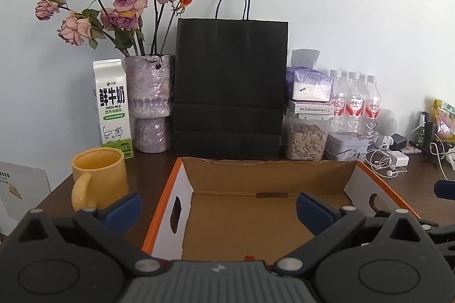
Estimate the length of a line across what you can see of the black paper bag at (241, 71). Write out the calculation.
Physical size ≈ 24.6 cm
Endpoints: (175, 67), (285, 74)
Apparent size = sqrt((285 - 175)^2 + (74 - 67)^2) = 110 px
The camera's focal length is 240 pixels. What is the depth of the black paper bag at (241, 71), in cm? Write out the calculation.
Distance = focal length * physical size / apparent size = 240 * 24.6 / 110 = 53.7 cm
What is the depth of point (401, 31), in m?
0.561
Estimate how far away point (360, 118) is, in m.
0.611
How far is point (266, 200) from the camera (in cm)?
40.4
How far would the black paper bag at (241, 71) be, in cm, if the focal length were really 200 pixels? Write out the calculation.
Distance = focal length * physical size / apparent size = 200 * 24.6 / 110 = 44.7 cm
